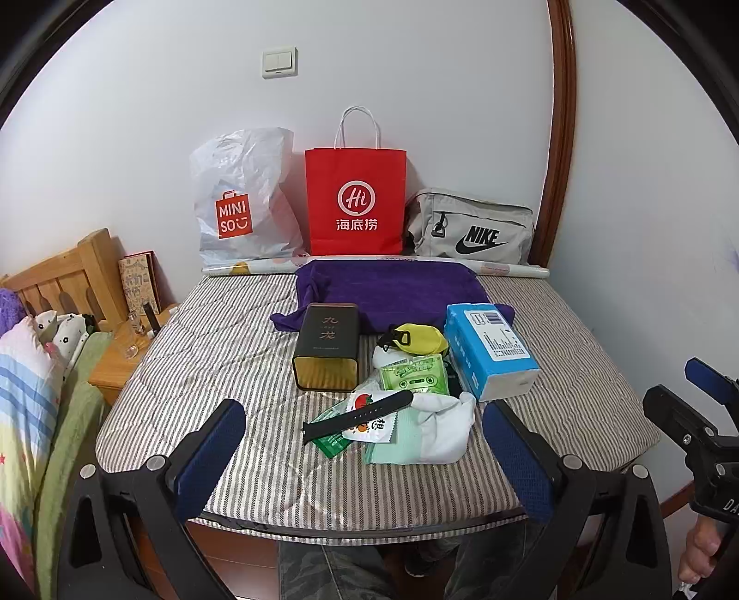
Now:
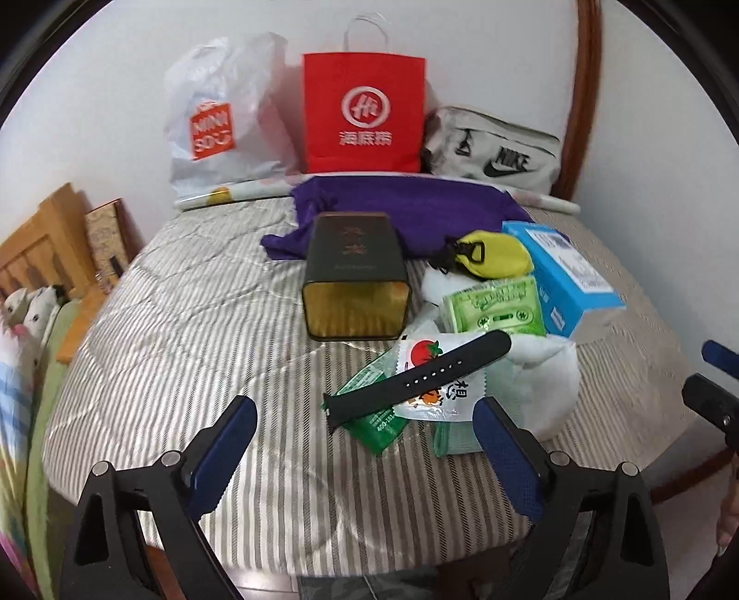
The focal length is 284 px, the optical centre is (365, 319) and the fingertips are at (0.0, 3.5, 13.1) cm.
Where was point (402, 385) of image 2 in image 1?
[347, 419]
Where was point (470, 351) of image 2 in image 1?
[388, 402]
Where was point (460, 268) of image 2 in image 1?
[397, 346]
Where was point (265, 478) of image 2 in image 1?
[263, 466]
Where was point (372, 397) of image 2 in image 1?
[329, 425]
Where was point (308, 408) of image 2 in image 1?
[293, 429]
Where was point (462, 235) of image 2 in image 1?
[400, 324]
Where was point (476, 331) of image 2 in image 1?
[397, 389]
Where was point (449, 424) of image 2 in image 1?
[374, 444]
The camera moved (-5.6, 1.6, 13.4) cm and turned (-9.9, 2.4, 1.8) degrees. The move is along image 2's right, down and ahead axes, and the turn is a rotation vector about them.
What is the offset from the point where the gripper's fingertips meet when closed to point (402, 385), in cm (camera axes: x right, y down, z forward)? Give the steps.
In image 1: (347, 419)
Lens distortion: small
Without the rotation = (347, 419) rotated by (9.9, -2.4, -1.8) degrees = (338, 367)
Parallax in x = 338 - 402 = -64 px
Pixels from centre = 338 - 365 = -27 px
Depth = (focal length * move right - pixels from centre * move ahead) / parallax = (284 * (-5.6) - (-27) * 13.4) / (-64) = (-1590.4 - (-361.8)) / (-64) = -1228.6 / (-64) = 19.2 cm
Right of the camera ~ 2.6 cm
Down from the camera ~ 4.6 cm
From the fingertips = (right, down, depth) - fingertips = (2.6, 4.6, 19.2) - (0.0, 3.5, 13.1) = (2.6, 1.1, 6.1) cm
Would the fingertips close on that exact spot? no
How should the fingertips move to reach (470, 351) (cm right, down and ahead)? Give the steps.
In image 1: (388, 402)
Lens distortion: small
Without the rotation = (388, 402) rotated by (9.9, -2.4, -1.8) degrees = (377, 350)
Parallax in x = 377 - 470 = -93 px
Pixels from centre = 377 - 365 = 12 px
Depth = (focal length * move right - pixels from centre * move ahead) / parallax = (284 * (-5.6) - 12 * 13.4) / (-93) = (-1590.4 - 160.8) / (-93) = -1751.2 / (-93) = 18.8 cm
Right of the camera ~ 7.3 cm
Down from the camera ~ 2.2 cm
From the fingertips = (right, down, depth) - fingertips = (7.3, 2.2, 18.8) - (0.0, 3.5, 13.1) = (7.3, -1.3, 5.7) cm
Would the fingertips close on that exact spot? no
